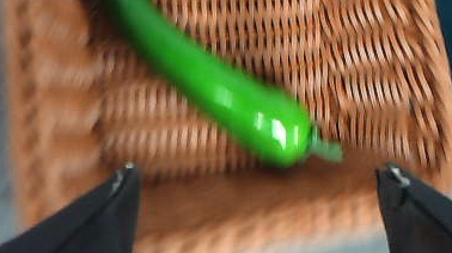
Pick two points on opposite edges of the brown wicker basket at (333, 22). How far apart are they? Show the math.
True size: about 20.2 cm
Opposite edges: (3, 35), (434, 7)
Size in the image = sqrt((434 - 3)^2 + (35 - 7)^2) = 432 px
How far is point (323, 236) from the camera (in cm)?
23.0
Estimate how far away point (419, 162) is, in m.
0.265
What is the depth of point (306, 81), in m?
0.303
